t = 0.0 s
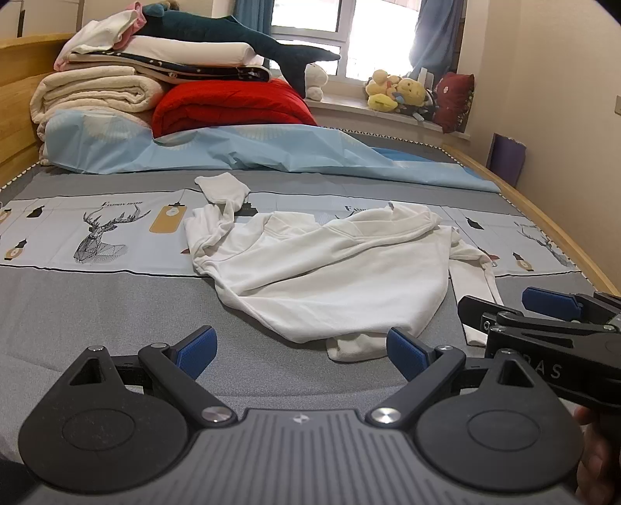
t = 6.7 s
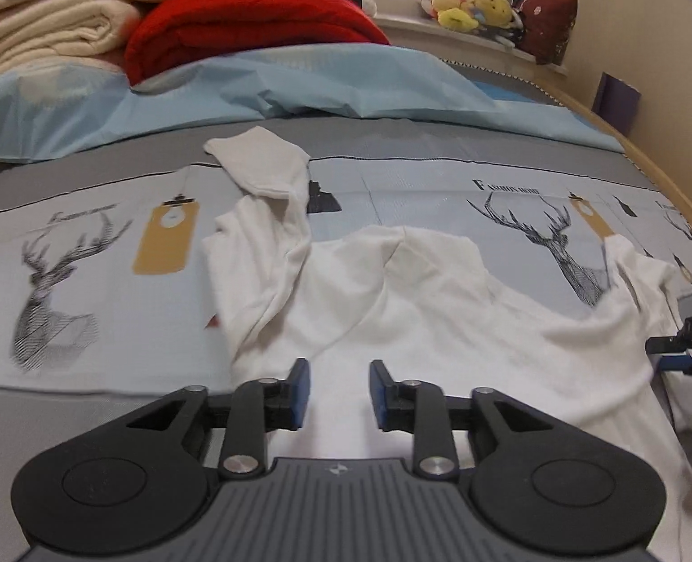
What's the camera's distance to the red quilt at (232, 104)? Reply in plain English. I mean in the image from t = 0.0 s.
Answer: I'd estimate 787mm.
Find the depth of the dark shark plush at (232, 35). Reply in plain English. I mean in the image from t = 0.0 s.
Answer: Close to 816mm.
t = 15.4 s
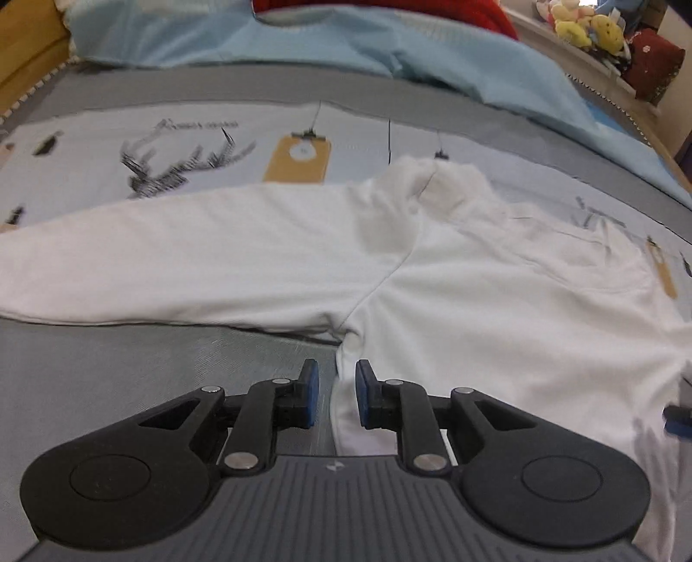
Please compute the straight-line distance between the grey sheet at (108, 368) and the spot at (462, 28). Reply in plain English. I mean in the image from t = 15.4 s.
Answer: Roughly 720mm.
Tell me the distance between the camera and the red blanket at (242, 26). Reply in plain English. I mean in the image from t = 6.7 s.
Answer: Its depth is about 469mm.
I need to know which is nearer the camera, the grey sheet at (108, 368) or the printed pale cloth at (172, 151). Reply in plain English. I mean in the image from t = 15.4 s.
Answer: The grey sheet is closer.
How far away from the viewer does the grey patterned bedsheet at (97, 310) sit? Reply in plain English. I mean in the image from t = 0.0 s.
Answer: 344mm.
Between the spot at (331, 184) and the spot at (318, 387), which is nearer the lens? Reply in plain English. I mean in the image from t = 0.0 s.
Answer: I'd say the spot at (318, 387).
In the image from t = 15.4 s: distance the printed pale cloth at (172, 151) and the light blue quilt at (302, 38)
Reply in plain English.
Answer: About 373mm.
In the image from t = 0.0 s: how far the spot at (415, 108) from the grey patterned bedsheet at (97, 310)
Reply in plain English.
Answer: Approximately 1697mm.
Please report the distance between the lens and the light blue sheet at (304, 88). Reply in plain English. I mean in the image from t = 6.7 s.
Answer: Estimated at 523mm.
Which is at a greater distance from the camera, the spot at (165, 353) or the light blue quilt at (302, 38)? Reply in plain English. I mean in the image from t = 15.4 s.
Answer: The light blue quilt at (302, 38) lies farther out.
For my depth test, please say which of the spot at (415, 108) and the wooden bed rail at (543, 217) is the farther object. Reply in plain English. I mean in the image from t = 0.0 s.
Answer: It's the spot at (415, 108).
